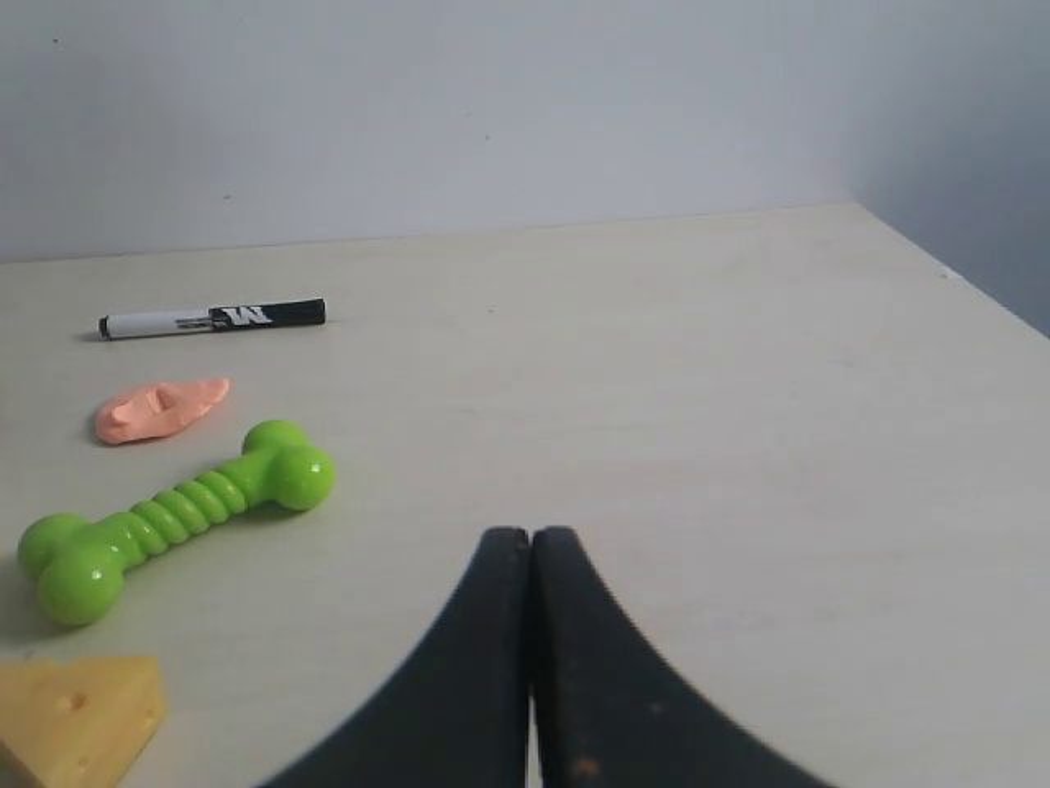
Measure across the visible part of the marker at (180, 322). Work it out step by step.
Real size ~ 14.9 cm
Edges: (97, 329), (326, 311)
Apparent size = sqrt((326 - 97)**2 + (329 - 311)**2) = 230 px
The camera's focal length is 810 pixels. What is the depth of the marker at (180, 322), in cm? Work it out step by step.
Distance = focal length * real size / apparent size = 810 * 14.9 / 230 = 52.5 cm
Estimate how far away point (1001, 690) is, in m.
0.310
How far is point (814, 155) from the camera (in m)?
0.716
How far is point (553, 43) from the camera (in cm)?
62.9
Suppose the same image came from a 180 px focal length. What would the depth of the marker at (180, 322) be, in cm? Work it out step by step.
Distance = focal length * real size / apparent size = 180 * 14.9 / 230 = 11.7 cm
